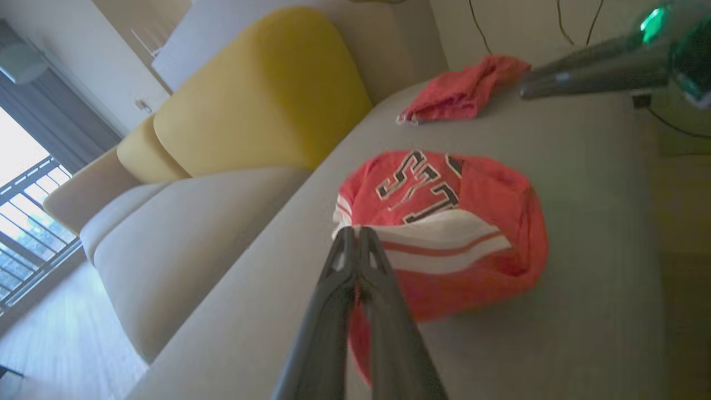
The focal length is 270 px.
Query: Of the spot at pixel (x=90, y=119) and the spot at pixel (x=346, y=31), which sits deeper in the scene?
Result: the spot at pixel (x=90, y=119)
Query: Give me the range from the camera to the spot at pixel (x=486, y=71).
Result: roughly 0.402 m
Query: need distance the spot at pixel (x=251, y=117) to the spot at pixel (x=96, y=53)
Result: roughly 1.870 m
Query: Depth of the spot at pixel (x=96, y=53) from the viewer?
Result: roughly 1.713 m
Query: At what distance from the camera does the spot at pixel (x=515, y=315) appear?
Result: roughly 0.201 m
Query: Tell me the distance from the viewpoint to the spot at pixel (x=251, y=117).
Result: roughly 0.795 m
Query: What's the z-distance of the spot at pixel (x=540, y=308) from the camera?
Result: roughly 0.200 m
